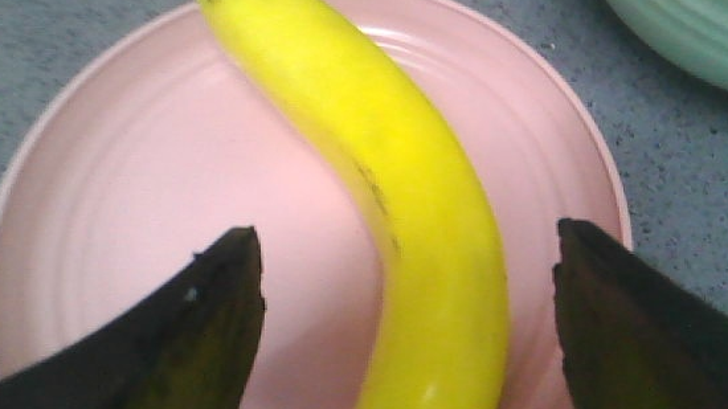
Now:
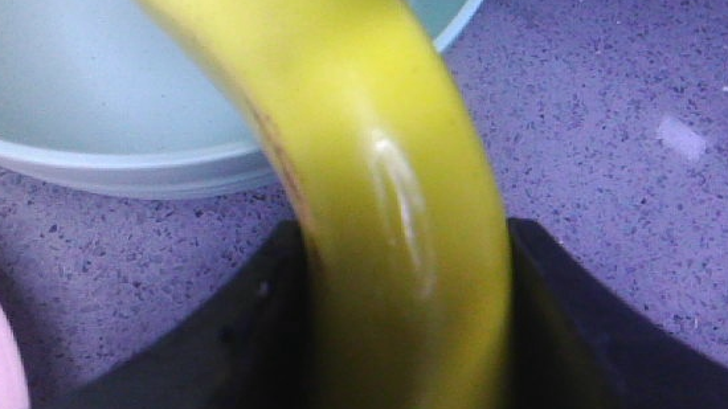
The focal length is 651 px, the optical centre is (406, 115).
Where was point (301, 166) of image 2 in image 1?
moved
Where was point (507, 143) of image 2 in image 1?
out of view
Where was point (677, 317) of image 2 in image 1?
out of view
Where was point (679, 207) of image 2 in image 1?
out of view
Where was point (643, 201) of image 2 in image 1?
out of view
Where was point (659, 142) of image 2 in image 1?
out of view
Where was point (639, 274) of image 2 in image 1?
out of view
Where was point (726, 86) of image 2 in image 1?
out of view
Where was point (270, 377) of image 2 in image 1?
on the gripper
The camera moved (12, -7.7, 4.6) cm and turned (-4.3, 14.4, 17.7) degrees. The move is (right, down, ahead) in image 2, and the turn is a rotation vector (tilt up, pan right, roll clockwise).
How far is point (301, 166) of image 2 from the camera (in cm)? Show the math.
Match in image 1: it moved, so can't triangulate
Depth ~ 9.2 cm
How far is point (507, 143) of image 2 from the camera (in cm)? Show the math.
Match in image 1: out of view, so can't triangulate
Depth ~ 26.7 cm
